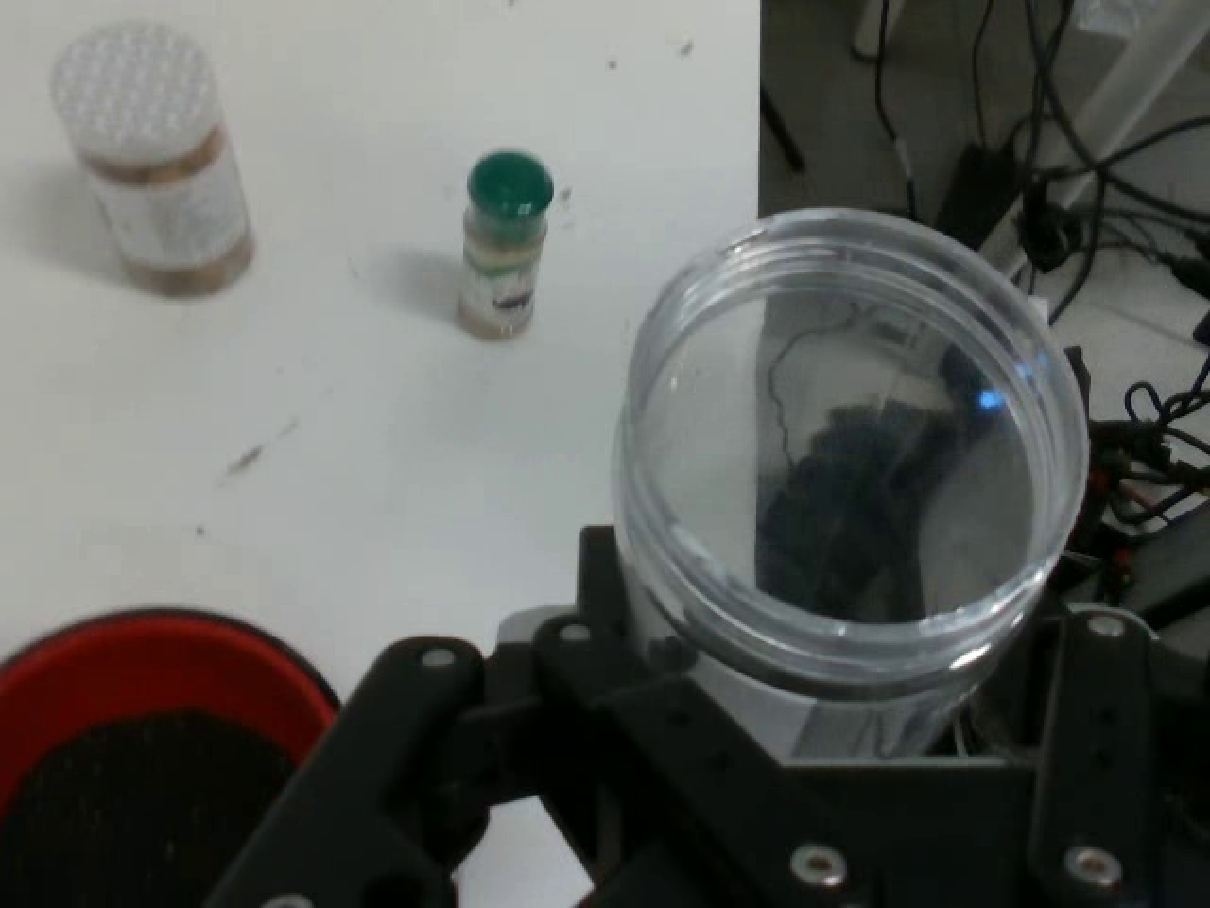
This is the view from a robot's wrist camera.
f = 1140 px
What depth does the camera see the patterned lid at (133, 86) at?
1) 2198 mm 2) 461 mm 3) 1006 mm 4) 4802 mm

2

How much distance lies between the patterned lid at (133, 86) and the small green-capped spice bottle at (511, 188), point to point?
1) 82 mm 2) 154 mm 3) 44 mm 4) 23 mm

2

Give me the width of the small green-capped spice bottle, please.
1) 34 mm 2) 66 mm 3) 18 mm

1

